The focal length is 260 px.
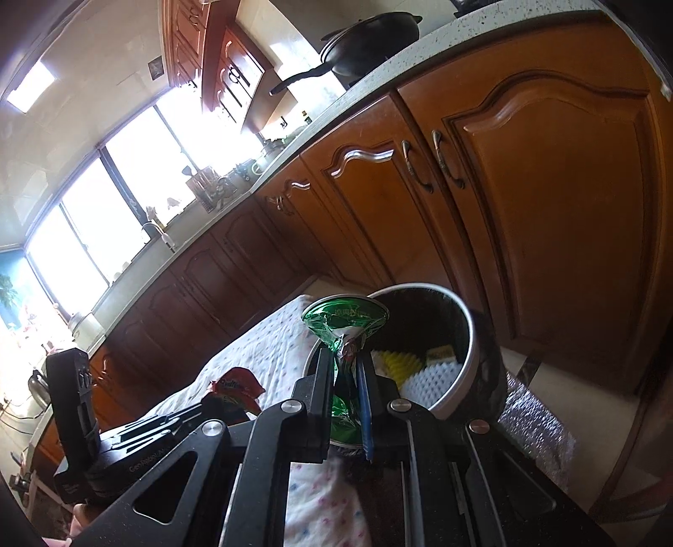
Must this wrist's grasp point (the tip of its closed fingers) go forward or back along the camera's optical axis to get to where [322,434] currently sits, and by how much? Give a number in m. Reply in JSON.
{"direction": "back", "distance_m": 0.059}

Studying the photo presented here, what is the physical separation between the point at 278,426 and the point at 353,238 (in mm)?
851

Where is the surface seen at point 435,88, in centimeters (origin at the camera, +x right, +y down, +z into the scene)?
(13.7, -29.3, 27.6)

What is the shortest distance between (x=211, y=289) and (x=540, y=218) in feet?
5.371

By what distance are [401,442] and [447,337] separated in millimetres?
271

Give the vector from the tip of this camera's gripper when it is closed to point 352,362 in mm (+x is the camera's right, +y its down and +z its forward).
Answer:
(4, -3, -15)

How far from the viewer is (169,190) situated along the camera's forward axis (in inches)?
66.33

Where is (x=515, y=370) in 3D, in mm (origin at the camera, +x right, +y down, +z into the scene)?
(476, 224, 572)

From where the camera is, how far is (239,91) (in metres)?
1.143

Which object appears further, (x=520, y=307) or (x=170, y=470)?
(x=520, y=307)

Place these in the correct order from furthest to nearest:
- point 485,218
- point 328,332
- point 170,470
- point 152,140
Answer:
point 152,140 → point 485,218 → point 328,332 → point 170,470

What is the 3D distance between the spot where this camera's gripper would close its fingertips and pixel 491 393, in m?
0.185

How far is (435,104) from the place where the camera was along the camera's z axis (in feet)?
0.988

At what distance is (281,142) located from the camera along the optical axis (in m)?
1.437

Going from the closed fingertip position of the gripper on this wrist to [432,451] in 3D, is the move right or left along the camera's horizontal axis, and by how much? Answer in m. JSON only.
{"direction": "right", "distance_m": 0.022}

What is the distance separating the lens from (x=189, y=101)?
1564 mm

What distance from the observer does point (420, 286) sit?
30.4cm

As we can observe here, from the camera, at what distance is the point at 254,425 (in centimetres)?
6.8

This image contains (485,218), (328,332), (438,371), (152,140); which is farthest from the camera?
(152,140)

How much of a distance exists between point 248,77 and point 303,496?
1606 millimetres

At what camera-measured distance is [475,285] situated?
1.789ft

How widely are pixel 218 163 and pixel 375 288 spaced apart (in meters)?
1.685

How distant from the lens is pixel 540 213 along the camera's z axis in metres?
0.297

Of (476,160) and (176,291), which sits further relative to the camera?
(176,291)

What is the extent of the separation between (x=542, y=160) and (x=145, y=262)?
235.8cm

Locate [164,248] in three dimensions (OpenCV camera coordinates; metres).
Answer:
(-1.426, -0.328, 1.707)

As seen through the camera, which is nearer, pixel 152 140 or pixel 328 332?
pixel 328 332
